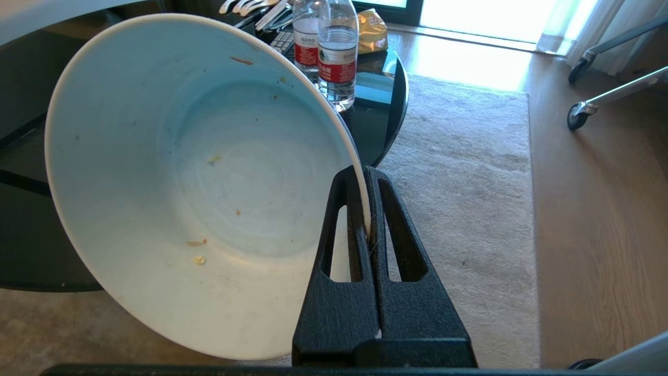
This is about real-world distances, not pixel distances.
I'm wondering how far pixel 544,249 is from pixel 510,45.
I get 1205 mm.

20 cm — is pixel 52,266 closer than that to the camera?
no

